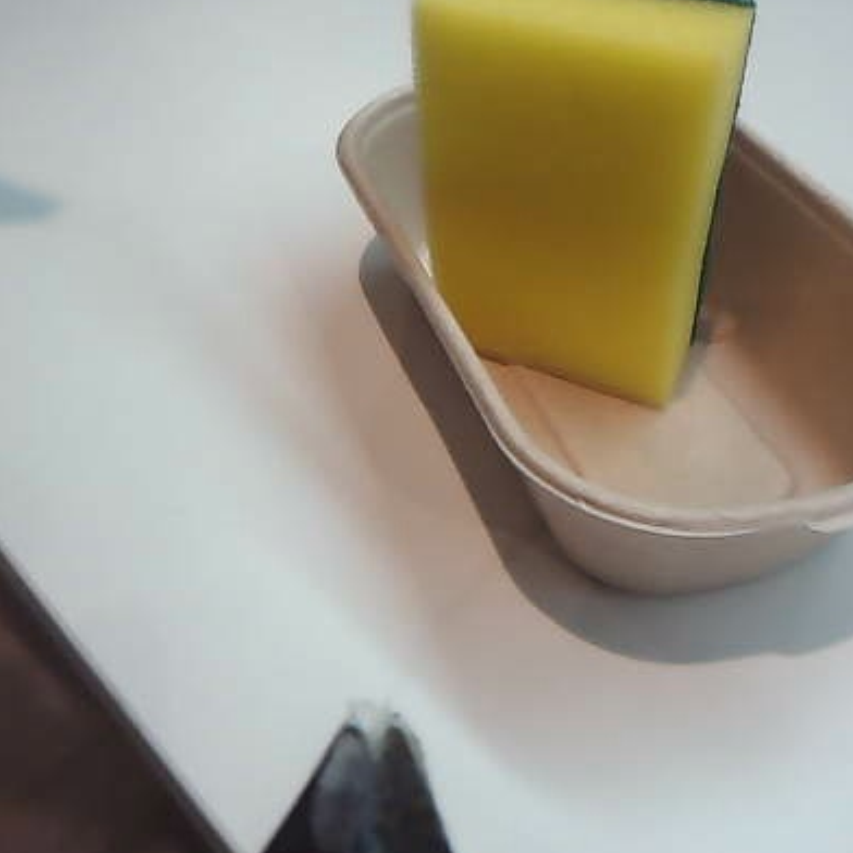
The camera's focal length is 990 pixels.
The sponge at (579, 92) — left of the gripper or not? Nope.
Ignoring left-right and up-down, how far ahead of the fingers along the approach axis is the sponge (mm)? 147
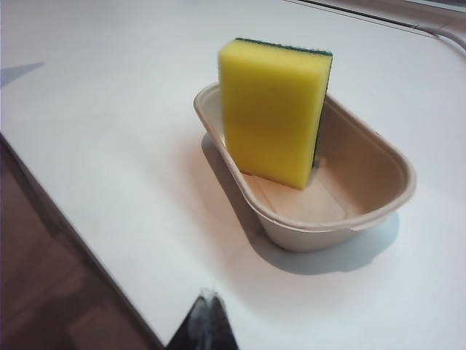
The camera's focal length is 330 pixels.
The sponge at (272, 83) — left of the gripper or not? Nope.
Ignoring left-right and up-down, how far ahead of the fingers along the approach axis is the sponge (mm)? 148
